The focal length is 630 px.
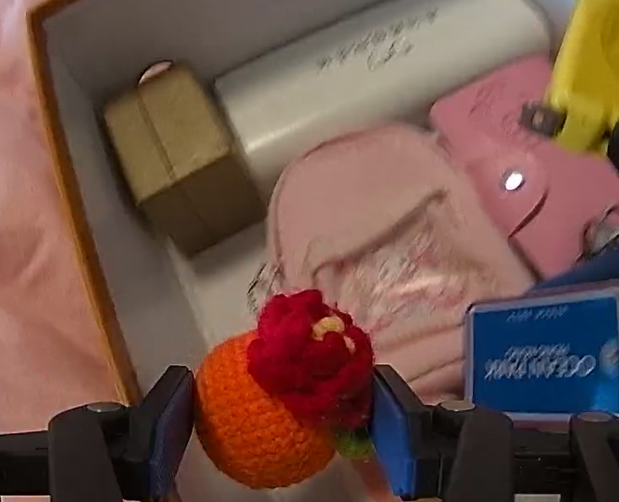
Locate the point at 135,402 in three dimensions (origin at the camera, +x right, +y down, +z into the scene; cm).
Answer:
(-4.2, 3.7, 14.6)

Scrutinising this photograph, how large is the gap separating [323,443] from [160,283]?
120 millimetres

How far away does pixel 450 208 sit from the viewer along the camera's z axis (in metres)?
0.233

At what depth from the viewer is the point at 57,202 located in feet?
0.845

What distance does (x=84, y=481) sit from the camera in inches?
3.05

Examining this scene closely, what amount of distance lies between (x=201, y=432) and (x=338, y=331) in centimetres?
4.0

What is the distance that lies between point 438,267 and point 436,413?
0.394ft

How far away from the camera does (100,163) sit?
22.9cm

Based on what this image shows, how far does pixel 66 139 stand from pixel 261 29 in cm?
11.6

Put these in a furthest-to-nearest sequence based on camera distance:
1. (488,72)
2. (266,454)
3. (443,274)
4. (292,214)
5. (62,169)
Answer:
1. (488,72)
2. (292,214)
3. (443,274)
4. (62,169)
5. (266,454)

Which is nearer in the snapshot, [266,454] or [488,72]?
[266,454]

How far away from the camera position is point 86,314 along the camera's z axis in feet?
0.789

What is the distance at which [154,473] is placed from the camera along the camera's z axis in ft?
0.333

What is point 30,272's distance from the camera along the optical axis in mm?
242

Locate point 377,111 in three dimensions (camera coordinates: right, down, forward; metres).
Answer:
(0.030, -0.061, 0.272)

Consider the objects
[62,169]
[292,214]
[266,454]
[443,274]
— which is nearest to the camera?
[266,454]

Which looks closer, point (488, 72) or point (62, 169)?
point (62, 169)

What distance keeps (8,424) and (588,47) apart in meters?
0.197

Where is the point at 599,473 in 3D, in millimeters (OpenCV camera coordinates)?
(40, 31, 77)

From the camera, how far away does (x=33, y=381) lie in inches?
7.72

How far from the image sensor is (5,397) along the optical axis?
0.612 ft

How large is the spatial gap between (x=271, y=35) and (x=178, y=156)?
0.268ft
